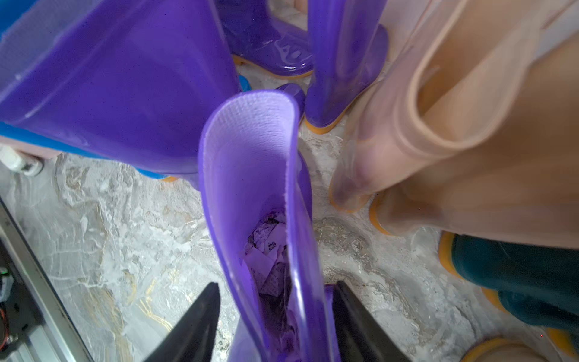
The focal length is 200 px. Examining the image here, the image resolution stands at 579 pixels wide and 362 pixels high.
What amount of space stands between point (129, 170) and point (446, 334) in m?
0.578

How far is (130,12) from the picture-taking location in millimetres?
121

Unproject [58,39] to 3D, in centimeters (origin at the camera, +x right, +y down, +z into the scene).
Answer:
(-11.5, -6.8, 10.6)

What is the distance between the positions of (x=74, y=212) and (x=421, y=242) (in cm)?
60.8

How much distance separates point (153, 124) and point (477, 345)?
1.534 ft

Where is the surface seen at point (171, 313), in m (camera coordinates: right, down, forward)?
(-0.166, 0.196, 0.315)

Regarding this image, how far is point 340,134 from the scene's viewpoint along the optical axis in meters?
0.385

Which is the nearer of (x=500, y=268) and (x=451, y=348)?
(x=500, y=268)

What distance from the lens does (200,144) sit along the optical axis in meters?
0.088

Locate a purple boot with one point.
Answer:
[250, 150]

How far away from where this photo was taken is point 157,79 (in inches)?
6.02

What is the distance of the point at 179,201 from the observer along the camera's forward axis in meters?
0.368

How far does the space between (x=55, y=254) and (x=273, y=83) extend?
0.503m

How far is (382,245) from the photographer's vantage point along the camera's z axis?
0.321 m

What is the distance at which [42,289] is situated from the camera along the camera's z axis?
341 mm

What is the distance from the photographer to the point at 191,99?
18.6 centimetres

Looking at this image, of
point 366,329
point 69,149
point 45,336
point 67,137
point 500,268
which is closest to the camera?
point 366,329

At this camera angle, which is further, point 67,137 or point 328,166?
point 328,166
